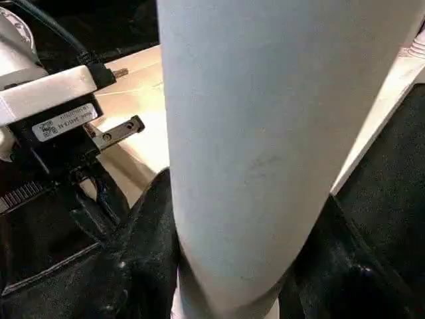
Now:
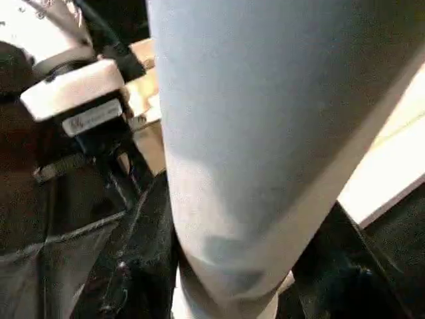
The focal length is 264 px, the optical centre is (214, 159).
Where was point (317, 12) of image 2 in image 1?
out of view
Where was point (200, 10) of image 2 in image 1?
out of view
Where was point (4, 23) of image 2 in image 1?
out of view
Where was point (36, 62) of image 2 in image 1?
out of view
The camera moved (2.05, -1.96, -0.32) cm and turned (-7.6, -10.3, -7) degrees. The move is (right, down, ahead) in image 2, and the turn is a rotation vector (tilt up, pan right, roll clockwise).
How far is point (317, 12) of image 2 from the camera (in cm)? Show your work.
In image 1: out of view, so can't triangulate
Depth by eye ≈ 3.3 cm
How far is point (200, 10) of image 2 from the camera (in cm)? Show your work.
In image 1: out of view, so can't triangulate
Depth by eye ≈ 3.7 cm
